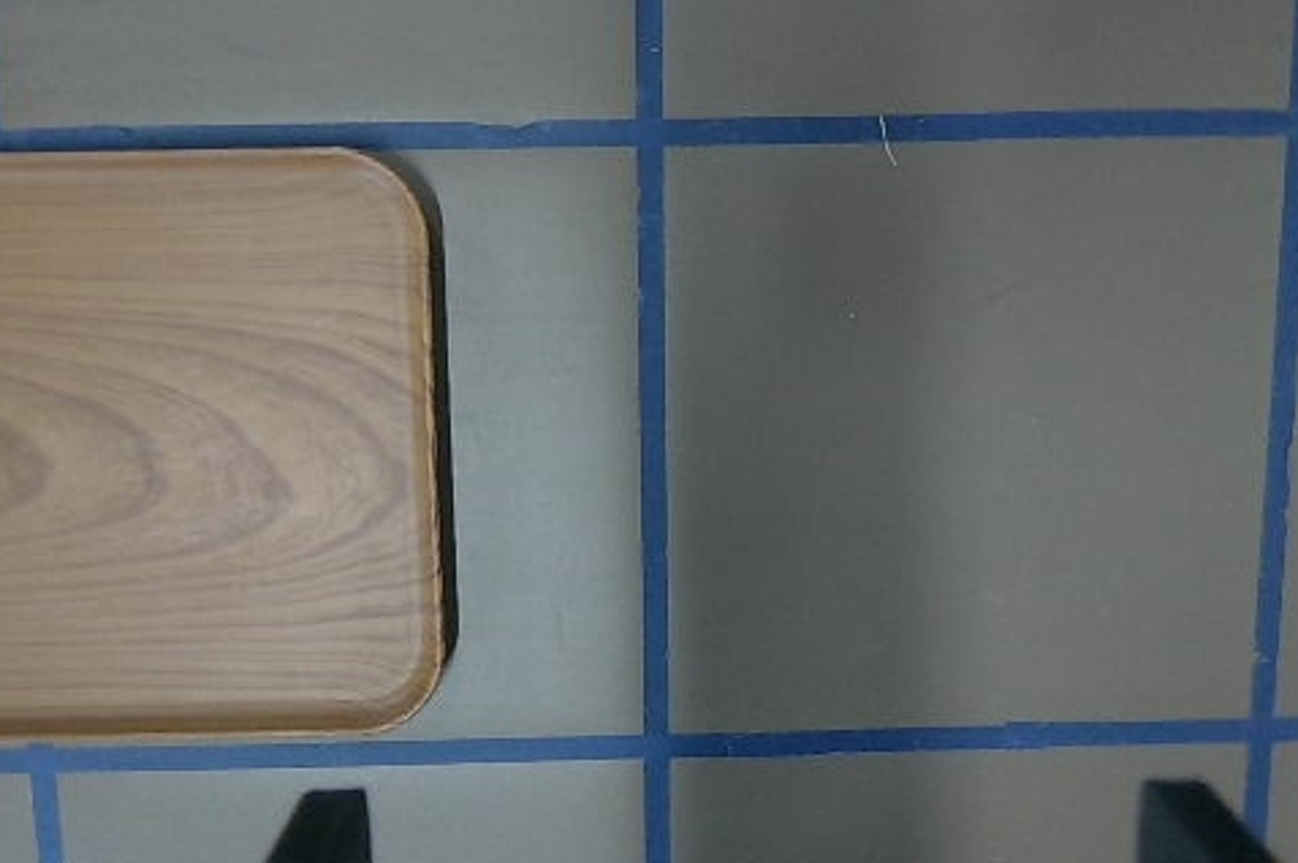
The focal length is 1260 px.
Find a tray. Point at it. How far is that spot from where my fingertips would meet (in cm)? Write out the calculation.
Where the fingertips would meet: pixel (745, 815), depth ~ 16.0 cm
Tray: pixel (107, 400), depth ~ 47.3 cm
Ahead = object depth - fingertip depth = 47.3 - 16.0 = 31.3 cm
Right of the fingertips ~ -21.7 cm
Down from the fingertips ~ -4.3 cm
Total distance = sqrt(ahead**2 + right**2 + down**2) = sqrt(31.3**2 + (-21.7)**2 + (-4.3)**2) = 38.3 cm
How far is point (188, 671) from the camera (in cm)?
48.9
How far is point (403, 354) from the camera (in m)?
0.472
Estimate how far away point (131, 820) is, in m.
0.500
